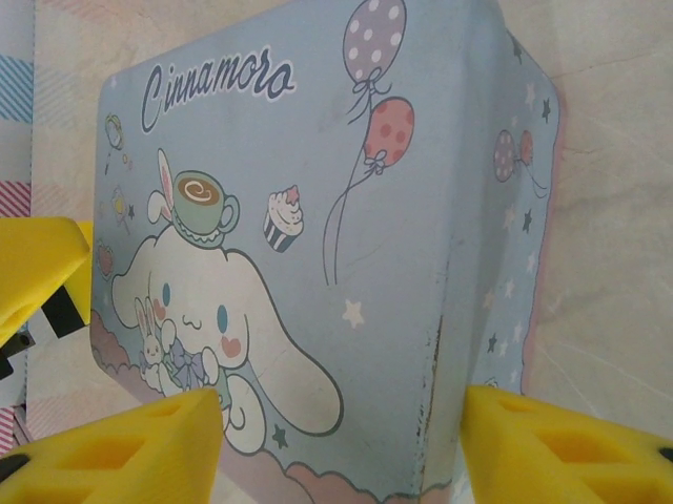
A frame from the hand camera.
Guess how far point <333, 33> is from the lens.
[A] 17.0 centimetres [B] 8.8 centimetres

[B] 8.8 centimetres

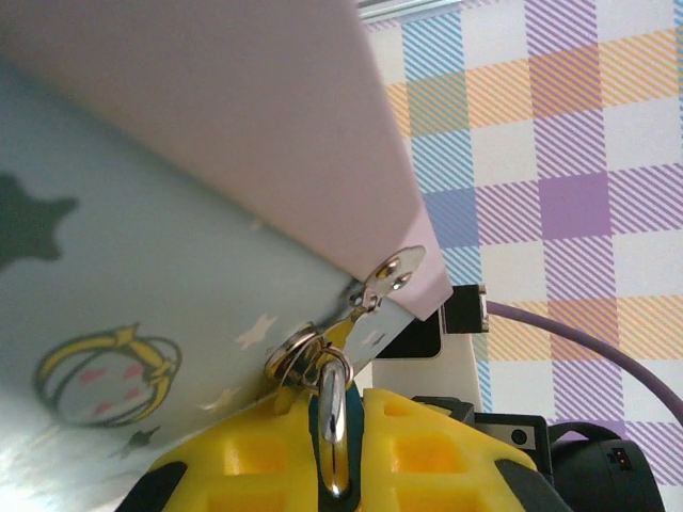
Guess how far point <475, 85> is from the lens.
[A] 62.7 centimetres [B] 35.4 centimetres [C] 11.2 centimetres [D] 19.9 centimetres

[A] 62.7 centimetres

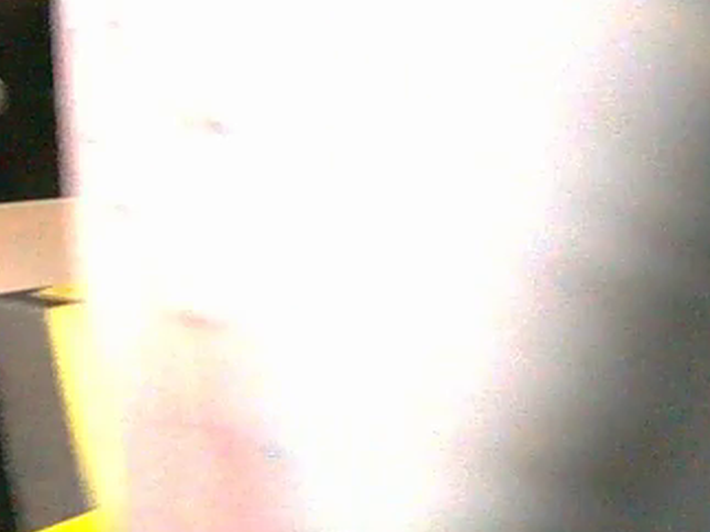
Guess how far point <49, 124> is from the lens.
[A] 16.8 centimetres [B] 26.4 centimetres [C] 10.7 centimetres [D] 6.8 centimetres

[A] 16.8 centimetres

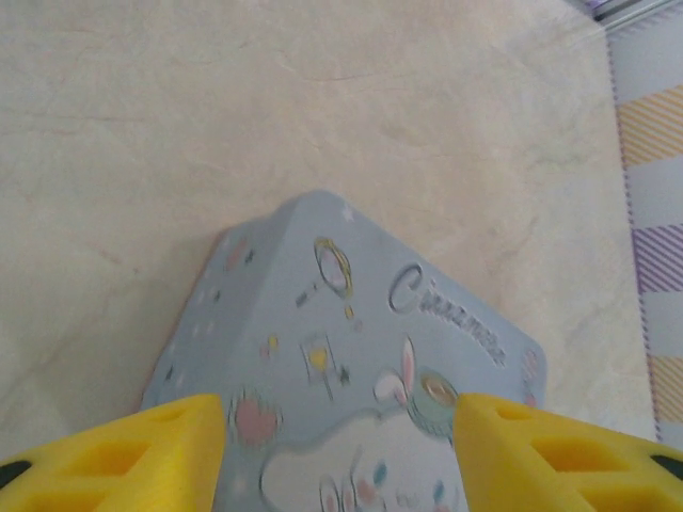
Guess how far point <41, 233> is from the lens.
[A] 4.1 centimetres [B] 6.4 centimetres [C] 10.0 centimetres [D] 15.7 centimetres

[D] 15.7 centimetres

